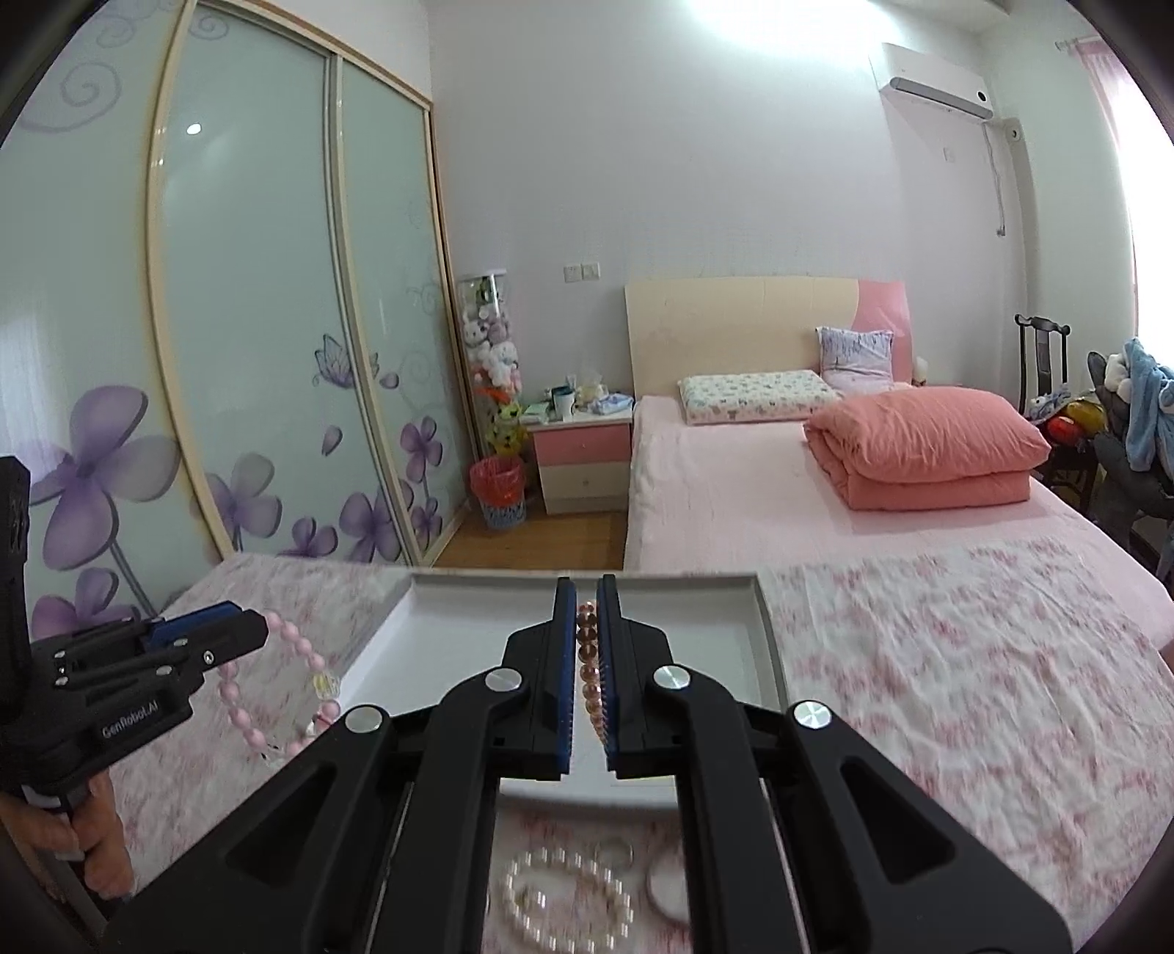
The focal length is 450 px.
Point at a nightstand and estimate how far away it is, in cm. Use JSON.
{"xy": [585, 455], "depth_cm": 202.2}
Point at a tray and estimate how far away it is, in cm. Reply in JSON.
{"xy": [450, 624], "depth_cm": 38.7}
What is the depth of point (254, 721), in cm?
26.5
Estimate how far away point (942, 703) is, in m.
0.215
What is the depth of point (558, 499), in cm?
212.8
